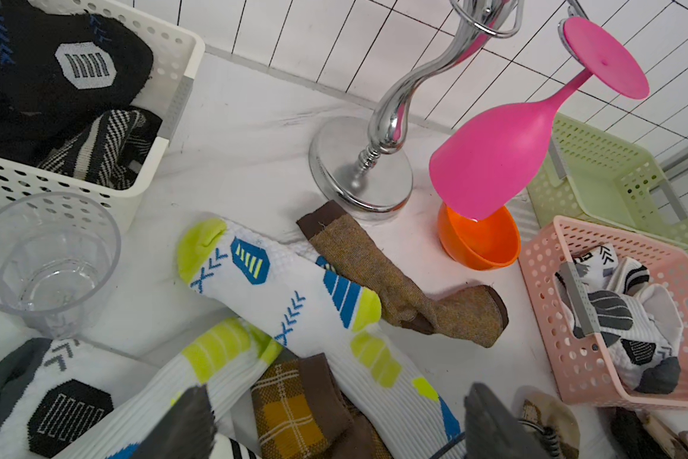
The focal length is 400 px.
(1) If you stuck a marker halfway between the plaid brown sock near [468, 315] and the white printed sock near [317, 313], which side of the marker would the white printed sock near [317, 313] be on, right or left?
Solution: left
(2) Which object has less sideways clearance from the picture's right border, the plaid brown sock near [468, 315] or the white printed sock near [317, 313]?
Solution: the plaid brown sock
